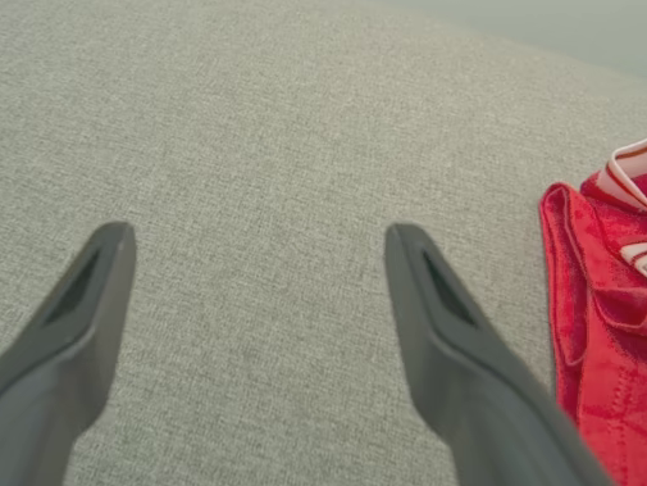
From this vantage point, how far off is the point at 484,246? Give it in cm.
Roughly 26.6 cm.
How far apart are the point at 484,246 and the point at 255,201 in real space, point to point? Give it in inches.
Roughly 3.8 in.
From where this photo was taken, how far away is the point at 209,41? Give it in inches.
Roughly 13.4 in.
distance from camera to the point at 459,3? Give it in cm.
Roughly 74.9 cm.
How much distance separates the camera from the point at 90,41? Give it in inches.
Roughly 12.4 in.
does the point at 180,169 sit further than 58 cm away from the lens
No.
